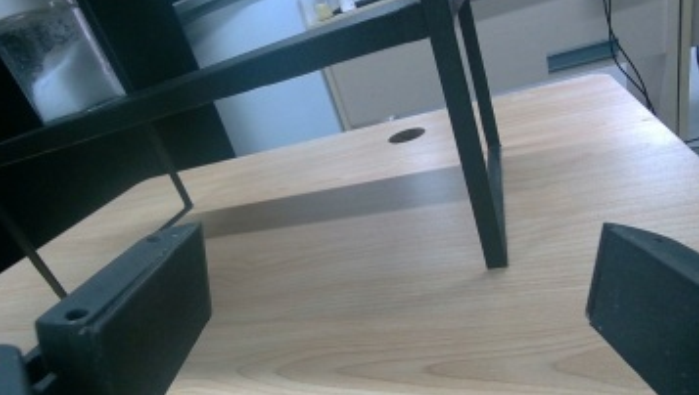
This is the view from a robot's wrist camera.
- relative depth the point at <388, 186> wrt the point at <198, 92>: 17.6 centimetres
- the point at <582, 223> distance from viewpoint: 26.4 centimetres
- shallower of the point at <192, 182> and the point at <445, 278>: The point at <445, 278>
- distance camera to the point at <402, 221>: 34.5 centimetres
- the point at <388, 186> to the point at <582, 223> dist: 19.5 centimetres
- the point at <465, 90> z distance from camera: 20.3 centimetres
